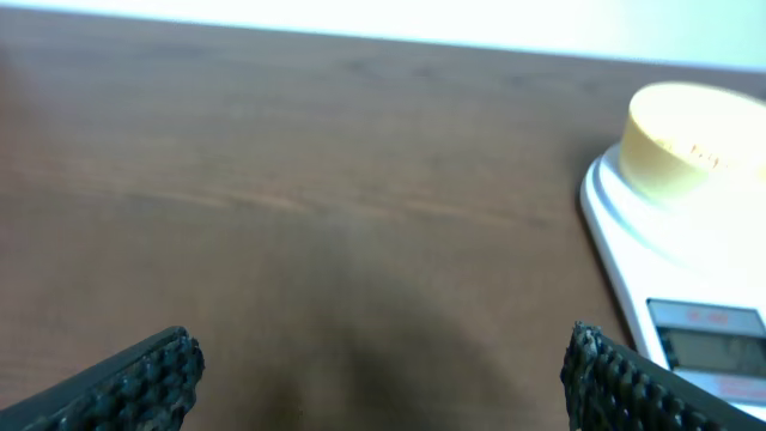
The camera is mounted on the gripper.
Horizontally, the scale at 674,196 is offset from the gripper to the right.
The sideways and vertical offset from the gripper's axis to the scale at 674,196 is 183 millimeters to the right and 24 millimeters down.
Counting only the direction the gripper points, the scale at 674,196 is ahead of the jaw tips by 154 millimeters.
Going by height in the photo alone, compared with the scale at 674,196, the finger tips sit lower.
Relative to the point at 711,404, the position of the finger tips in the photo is higher.
